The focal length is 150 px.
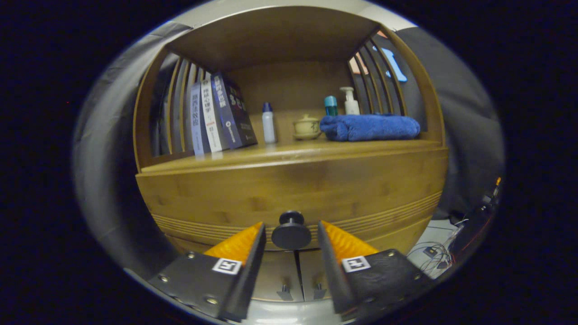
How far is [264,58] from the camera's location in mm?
371

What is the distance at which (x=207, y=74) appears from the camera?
35.9cm

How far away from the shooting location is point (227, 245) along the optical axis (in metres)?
0.090

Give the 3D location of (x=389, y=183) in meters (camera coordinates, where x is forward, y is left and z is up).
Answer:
(0.159, -0.124, -0.021)

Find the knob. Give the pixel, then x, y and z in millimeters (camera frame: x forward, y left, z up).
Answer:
[291, 232], at (123, 0, -67)

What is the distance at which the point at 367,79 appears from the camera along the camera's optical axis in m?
0.385

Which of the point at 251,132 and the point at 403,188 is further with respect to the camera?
the point at 251,132

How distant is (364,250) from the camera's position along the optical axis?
7.8cm

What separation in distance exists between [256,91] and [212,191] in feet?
1.493

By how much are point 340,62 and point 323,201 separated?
0.597 meters

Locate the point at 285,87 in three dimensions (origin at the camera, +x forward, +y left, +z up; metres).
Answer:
(0.452, 0.023, 0.330)

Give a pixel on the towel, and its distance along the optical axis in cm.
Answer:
(370, 127), 22.2 cm

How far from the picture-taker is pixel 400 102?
0.259m

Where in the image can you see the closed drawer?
(293,189)

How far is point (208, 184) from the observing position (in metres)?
0.156

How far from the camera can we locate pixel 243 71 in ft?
1.389

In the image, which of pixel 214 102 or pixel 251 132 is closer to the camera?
pixel 214 102

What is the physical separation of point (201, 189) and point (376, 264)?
7.53 inches

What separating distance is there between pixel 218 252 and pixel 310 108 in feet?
1.691

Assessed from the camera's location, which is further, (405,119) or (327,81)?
(327,81)
